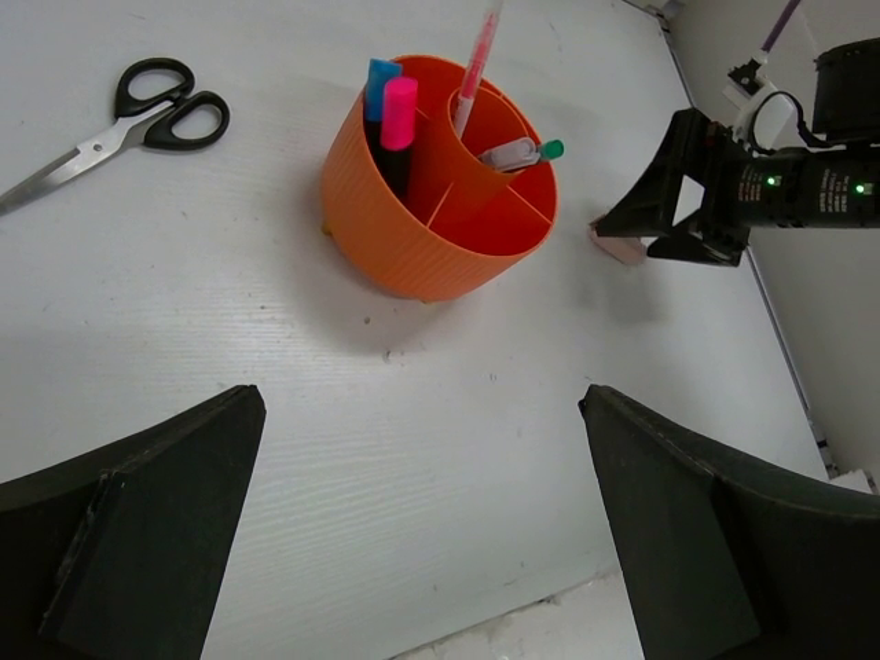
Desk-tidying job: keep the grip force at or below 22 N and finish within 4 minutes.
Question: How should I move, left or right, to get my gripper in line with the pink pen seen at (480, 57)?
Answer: right

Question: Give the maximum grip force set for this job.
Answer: 22 N

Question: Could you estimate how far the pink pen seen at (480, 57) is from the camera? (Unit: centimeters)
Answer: 29.6

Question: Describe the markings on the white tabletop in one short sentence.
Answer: The white tabletop has faint grain-like lines and small dark specks.

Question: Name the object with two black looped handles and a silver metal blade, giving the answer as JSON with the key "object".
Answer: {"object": "scissors"}

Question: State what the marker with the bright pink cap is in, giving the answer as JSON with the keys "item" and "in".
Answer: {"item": "pink-capped marker", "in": "orange divided pen holder"}

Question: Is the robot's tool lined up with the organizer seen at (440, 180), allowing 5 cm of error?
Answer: no

